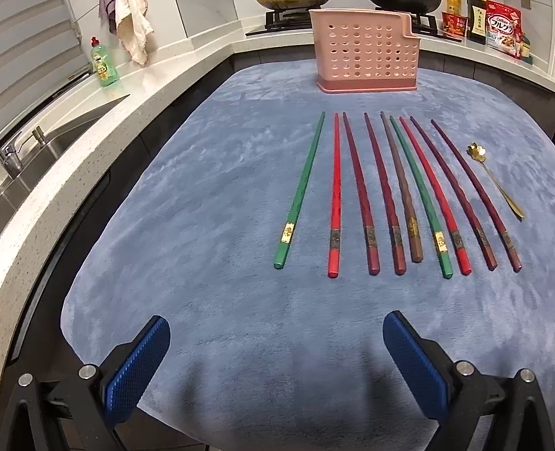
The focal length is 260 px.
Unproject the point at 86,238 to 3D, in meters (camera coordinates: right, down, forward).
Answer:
(-0.249, 0.013, 0.273)

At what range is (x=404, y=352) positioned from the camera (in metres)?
0.088

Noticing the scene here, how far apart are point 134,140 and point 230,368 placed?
0.381m

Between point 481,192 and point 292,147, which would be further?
point 292,147

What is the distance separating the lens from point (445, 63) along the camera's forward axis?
0.576 meters

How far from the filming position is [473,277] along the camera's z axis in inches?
6.16

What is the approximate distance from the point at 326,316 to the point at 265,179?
0.148 metres

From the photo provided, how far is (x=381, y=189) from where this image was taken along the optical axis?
226mm

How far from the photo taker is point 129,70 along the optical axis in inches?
29.13

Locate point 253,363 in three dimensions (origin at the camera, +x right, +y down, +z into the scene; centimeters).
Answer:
(-1.5, 8.6, 14.6)

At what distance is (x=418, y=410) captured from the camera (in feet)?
0.357

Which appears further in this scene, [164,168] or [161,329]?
[164,168]

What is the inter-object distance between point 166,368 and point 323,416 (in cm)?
10.9

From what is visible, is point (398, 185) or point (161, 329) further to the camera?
point (398, 185)

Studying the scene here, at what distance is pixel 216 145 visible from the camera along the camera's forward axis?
31.7 cm

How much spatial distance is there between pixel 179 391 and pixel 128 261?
0.437ft

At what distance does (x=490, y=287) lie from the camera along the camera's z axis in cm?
14.7

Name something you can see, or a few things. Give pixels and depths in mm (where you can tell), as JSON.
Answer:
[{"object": "green soap bottle", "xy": [104, 63], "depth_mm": 668}, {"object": "blue cloth", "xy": [210, 218], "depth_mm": 233}, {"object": "small gold spoon", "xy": [496, 182]}, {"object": "white counter", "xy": [91, 148], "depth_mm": 278}, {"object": "pink perforated utensil holder", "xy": [364, 51], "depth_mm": 327}]
